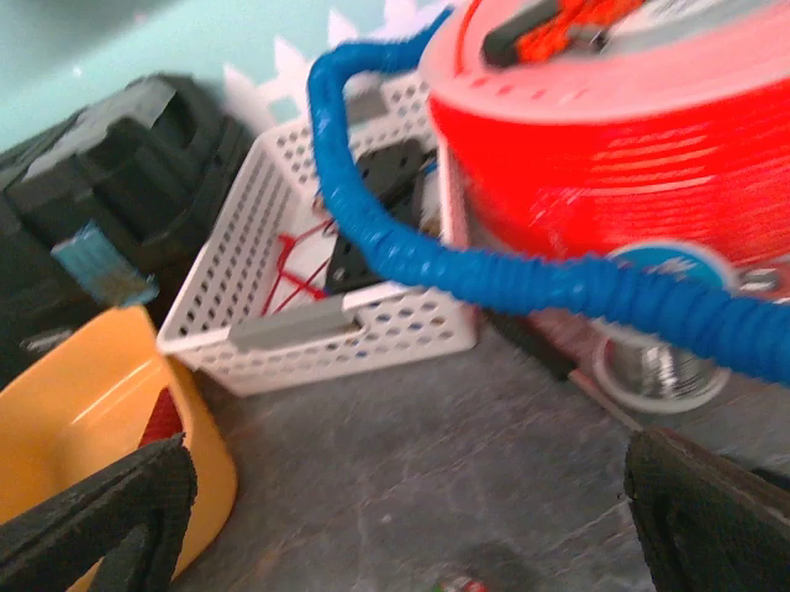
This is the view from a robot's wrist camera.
As seen by the hand camera, should the hand move up or down to line up on the big red spool located at x=593, y=149? -> Up from the camera's view.
Which direction, left or right, aligns the end effector with the blue hose located at x=494, y=283? -> From what I can see, right.
Is the separation between the white basket located at x=307, y=324 and the tool tip below 3 in? Reply YES or NO. -> NO
How far off is the blue hose located at x=494, y=283 from whoever took this picture? Roughly is fine. -> That's 8 in.
